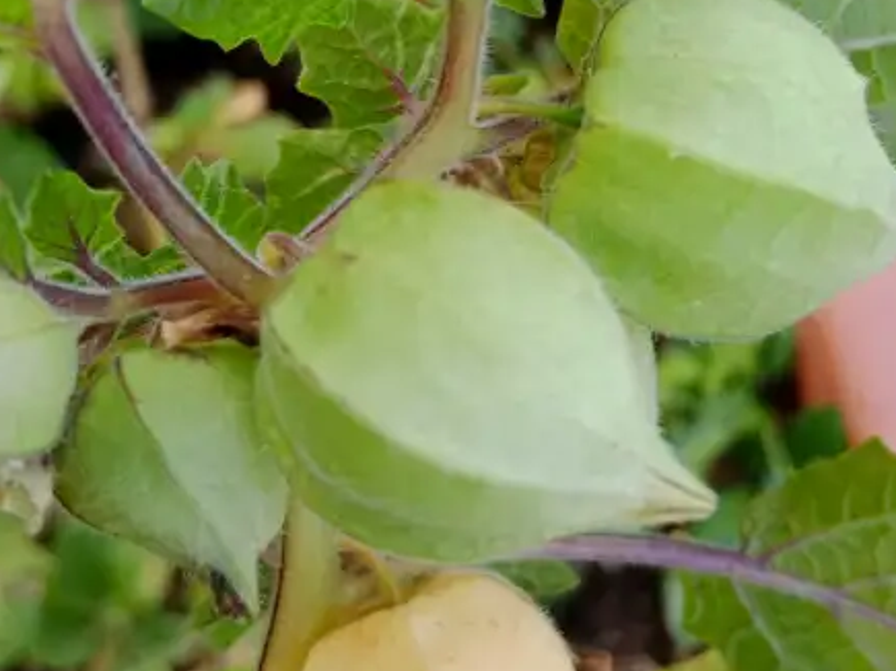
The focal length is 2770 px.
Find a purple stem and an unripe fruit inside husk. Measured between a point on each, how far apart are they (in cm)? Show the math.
Purple stem: pixel (145, 165), depth ≈ 22.0 cm
Unripe fruit inside husk: pixel (460, 383), depth ≈ 20.2 cm
Gap across the image ≈ 3.0 cm
Depth gap = 22.0 - 20.2 = 1.8 cm
Total distance = √(gap across the image² + depth gap²) = √(3.0² + 1.8²) = 3.5 cm
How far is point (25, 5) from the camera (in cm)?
20.3
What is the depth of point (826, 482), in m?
0.292
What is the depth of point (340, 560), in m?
0.247
